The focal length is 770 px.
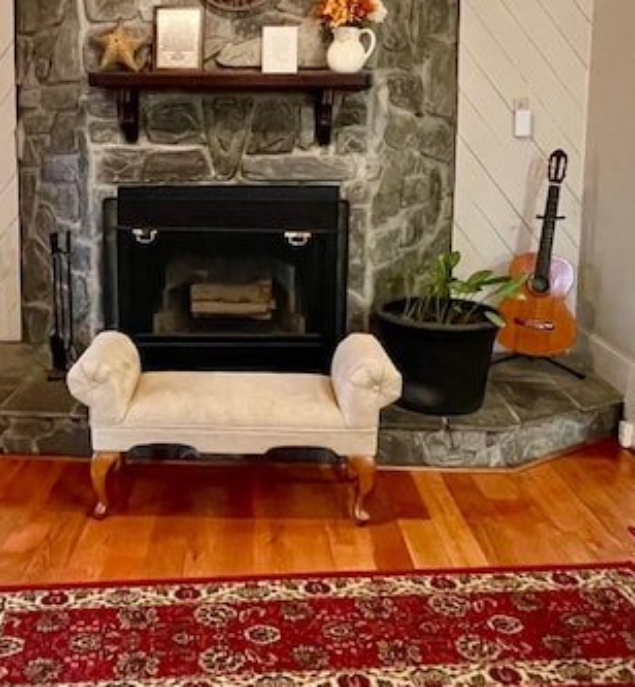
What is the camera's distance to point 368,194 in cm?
343

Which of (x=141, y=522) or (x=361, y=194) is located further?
(x=361, y=194)

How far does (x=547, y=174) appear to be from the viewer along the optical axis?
152 inches

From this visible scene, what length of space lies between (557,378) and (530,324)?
280mm

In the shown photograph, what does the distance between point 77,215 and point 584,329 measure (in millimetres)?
2569

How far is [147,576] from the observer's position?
95.2 inches

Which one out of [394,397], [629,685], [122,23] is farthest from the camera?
[122,23]

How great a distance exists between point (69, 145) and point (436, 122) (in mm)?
1773

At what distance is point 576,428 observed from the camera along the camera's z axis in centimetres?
345

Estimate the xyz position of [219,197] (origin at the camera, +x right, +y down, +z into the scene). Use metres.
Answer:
(-0.44, -0.67, 3.36)

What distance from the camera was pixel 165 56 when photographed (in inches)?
125

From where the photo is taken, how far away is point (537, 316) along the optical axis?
372cm

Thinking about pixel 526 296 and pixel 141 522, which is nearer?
pixel 141 522

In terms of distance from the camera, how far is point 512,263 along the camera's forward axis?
3.85 m

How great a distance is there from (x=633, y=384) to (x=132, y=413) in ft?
7.05

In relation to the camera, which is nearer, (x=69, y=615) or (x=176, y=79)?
(x=69, y=615)

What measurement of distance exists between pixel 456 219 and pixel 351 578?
2089 millimetres

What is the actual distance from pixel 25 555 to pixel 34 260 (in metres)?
1.70

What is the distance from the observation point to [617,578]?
2.53 metres

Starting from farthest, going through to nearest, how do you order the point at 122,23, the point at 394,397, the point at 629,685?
1. the point at 122,23
2. the point at 394,397
3. the point at 629,685

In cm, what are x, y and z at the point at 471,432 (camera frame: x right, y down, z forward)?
(61, 33, 322)

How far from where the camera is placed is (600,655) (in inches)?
85.9

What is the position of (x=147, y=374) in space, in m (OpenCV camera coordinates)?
(-0.66, 0.11, 2.97)
